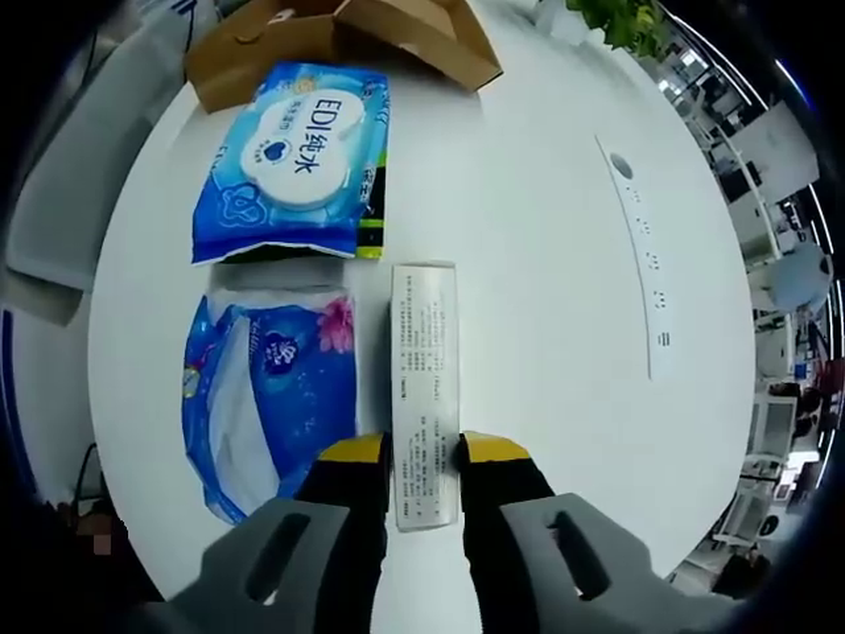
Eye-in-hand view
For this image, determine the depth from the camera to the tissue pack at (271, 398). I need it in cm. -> 9.7 centimetres.
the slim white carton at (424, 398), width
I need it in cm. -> 2.7 centimetres.
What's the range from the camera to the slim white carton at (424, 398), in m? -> 0.108 metres.
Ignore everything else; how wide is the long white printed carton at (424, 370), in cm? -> 2.7 centimetres.
